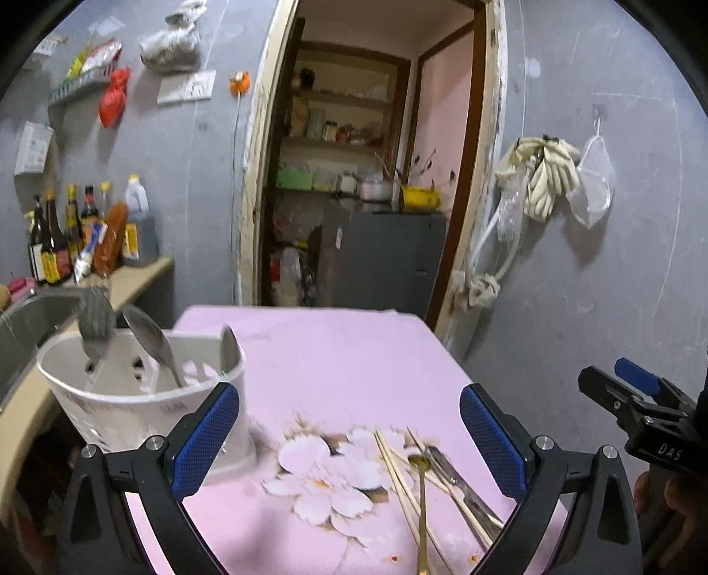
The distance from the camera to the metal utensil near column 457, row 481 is 9in.
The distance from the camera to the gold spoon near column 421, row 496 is 8in.
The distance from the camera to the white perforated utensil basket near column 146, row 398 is 5in.
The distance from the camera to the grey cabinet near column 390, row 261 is 48in.
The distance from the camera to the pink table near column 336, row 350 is 16in.
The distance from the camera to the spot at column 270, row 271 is 63in.
